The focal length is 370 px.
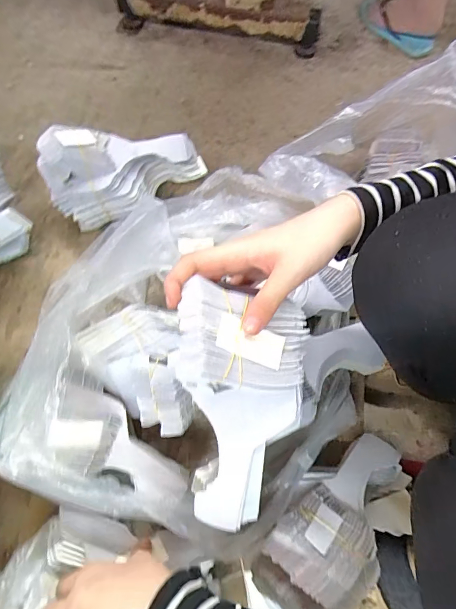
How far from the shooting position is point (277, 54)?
90.1cm

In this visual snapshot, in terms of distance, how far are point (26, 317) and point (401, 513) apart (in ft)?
1.71

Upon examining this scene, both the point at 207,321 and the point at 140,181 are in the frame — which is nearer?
the point at 207,321

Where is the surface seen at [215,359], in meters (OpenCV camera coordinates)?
(-0.009, 0.037, 0.253)

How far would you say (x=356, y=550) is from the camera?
33.2 cm

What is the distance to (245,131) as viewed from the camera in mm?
805

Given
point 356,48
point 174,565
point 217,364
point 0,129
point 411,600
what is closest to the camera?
point 217,364

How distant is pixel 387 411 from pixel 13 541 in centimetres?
52.8

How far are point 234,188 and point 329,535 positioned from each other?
16.59 inches

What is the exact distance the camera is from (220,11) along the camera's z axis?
2.842 ft

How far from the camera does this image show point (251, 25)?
2.874 ft

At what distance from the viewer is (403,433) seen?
571 mm

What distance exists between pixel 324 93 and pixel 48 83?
0.64 meters

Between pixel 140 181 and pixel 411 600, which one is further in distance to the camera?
pixel 140 181

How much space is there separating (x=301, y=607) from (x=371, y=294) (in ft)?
0.90

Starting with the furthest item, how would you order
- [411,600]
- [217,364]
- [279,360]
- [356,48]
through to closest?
[356,48]
[411,600]
[279,360]
[217,364]

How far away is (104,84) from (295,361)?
85.7cm

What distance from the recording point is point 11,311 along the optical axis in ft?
1.68

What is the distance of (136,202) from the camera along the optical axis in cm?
55.5

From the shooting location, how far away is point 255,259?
0.28 metres

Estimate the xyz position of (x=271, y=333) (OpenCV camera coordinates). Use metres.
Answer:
(0.033, 0.022, 0.285)

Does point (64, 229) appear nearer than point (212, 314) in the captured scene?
No

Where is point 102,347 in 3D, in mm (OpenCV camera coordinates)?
(-147, 50, 434)
